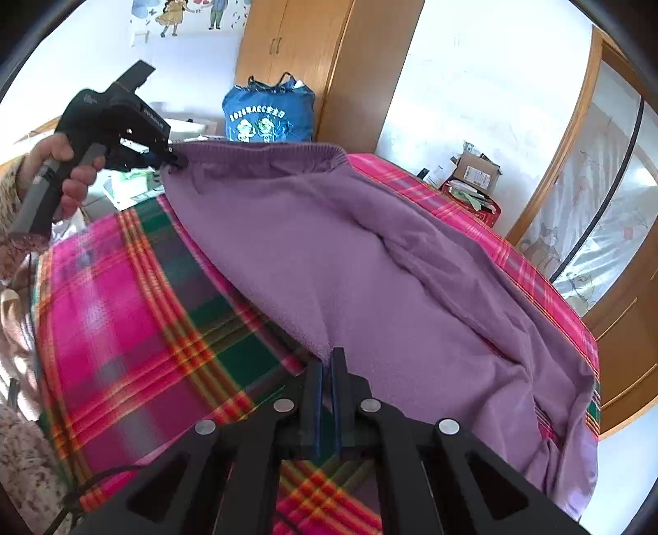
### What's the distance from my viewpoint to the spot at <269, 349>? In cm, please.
18.9 centimetres

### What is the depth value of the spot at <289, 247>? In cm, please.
24.7 centimetres

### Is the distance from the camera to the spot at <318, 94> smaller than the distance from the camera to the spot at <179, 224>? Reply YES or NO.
NO

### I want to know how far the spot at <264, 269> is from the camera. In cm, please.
21.9 centimetres

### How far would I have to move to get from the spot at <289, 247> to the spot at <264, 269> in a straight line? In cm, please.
4.1 centimetres

